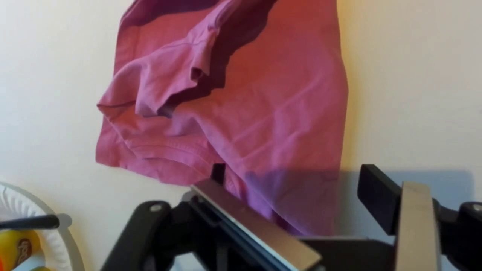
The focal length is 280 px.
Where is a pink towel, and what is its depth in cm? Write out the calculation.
Location: (226, 93)
Opposite edges: (103, 96), (344, 119)
Size in pixels = √((344 − 103)² + (119 − 96)²) = 242 px
True size ≈ 21.3 cm
Distance from the camera = focal length × true size / size in pixels = 280 × 21.3 / 242 = 24.6 cm
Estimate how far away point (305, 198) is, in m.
0.226
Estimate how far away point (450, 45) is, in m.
0.216
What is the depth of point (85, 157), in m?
0.300
